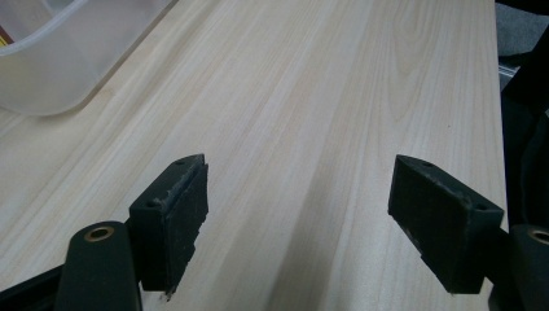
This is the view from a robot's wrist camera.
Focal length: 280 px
Question: Is point (148, 131) set back farther from the camera than point (307, 49)?
[A] Yes
[B] No
Answer: [B] No

Question: hey which is further back, point (117, 23) or point (417, 118)
[A] point (417, 118)
[B] point (117, 23)
Answer: [A] point (417, 118)

Question: Pick the nearer of point (515, 114) and point (60, 139).
[A] point (515, 114)
[B] point (60, 139)
Answer: [B] point (60, 139)

Question: Quick one: depth of point (231, 135)?
[A] 16 cm
[B] 8 cm
Answer: [A] 16 cm

Question: Between point (148, 131) and point (60, 139), how far is it?
[A] 9 cm
[B] 2 cm
[C] 4 cm
Answer: [C] 4 cm

Question: What is the distance between point (231, 135) and point (417, 118), measured point to point?
[A] 12 cm
[B] 7 cm
Answer: [A] 12 cm

